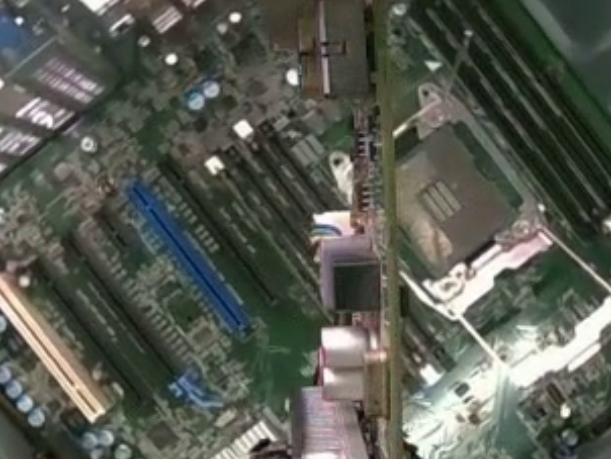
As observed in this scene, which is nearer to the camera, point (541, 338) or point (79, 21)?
point (79, 21)

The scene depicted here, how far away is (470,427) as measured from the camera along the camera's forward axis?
39.9 centimetres

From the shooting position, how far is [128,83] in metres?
0.396

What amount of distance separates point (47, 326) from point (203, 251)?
8.6 centimetres

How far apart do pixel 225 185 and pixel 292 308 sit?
70mm

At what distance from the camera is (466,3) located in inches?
15.39

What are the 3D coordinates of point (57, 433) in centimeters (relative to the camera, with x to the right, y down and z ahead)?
(-12.3, 10.2, 39.3)

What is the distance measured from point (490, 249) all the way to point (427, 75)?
0.300ft

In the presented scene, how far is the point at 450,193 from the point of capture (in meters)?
0.395

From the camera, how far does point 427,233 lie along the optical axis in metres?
0.396

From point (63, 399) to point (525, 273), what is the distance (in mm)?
239

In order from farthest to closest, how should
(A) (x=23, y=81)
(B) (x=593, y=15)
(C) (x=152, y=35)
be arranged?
(C) (x=152, y=35) > (B) (x=593, y=15) > (A) (x=23, y=81)

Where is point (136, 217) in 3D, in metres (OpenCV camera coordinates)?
(-0.084, -0.006, 0.396)

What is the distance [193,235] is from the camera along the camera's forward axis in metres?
0.397

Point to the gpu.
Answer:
[357, 350]

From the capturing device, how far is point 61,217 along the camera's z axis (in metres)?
0.397

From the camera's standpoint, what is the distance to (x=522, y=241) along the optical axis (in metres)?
0.391

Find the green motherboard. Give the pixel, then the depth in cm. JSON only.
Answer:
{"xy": [160, 261], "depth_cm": 39.8}

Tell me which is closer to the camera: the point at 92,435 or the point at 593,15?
the point at 593,15
